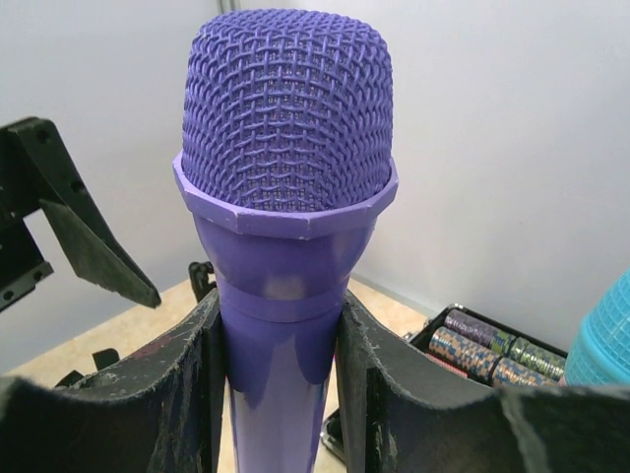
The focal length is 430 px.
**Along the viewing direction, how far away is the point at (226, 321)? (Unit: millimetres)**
113

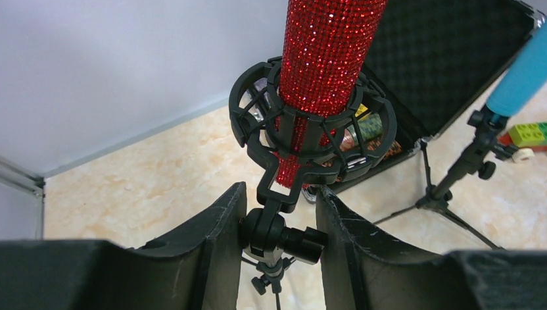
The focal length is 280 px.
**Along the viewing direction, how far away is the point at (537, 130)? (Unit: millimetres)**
426

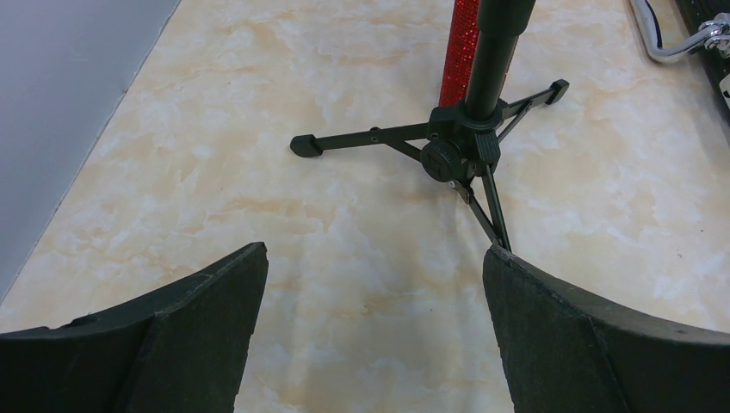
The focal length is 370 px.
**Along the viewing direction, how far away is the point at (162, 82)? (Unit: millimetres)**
307

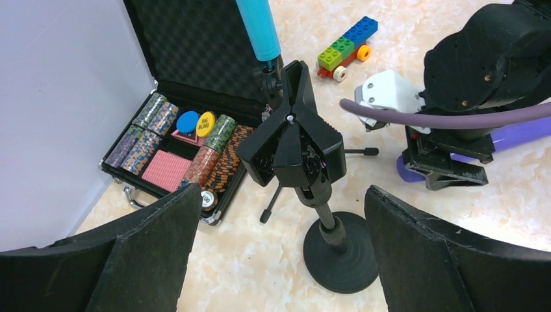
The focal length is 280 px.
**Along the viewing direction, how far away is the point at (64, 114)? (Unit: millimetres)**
497

